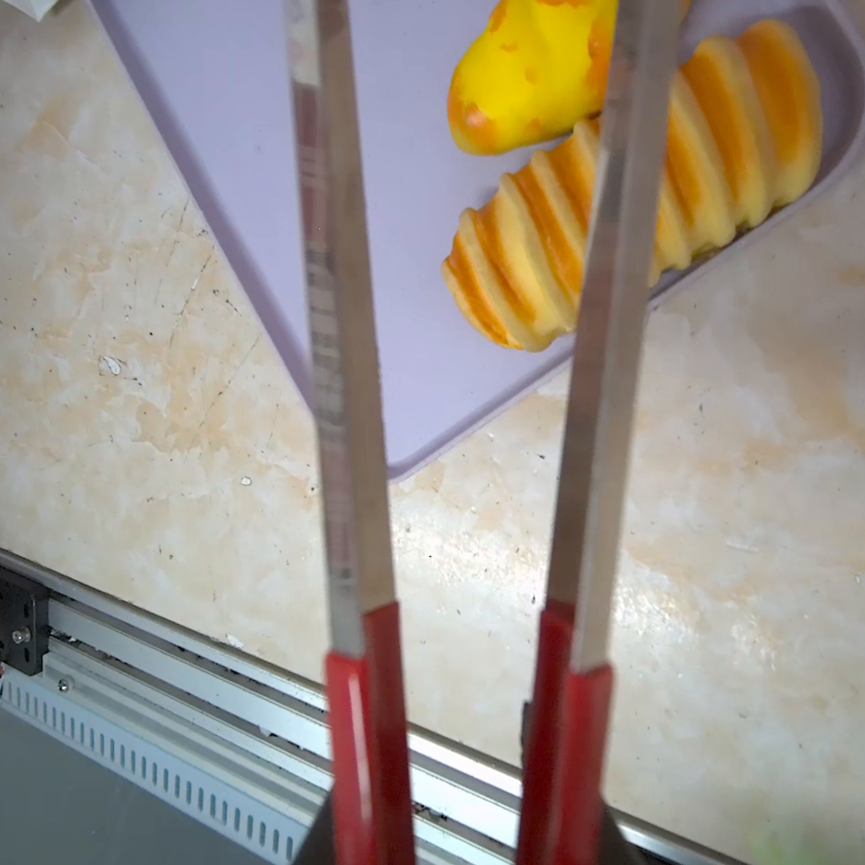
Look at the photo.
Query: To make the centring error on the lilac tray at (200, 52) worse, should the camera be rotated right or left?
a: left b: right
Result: b
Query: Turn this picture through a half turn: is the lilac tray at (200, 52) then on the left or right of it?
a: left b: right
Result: b
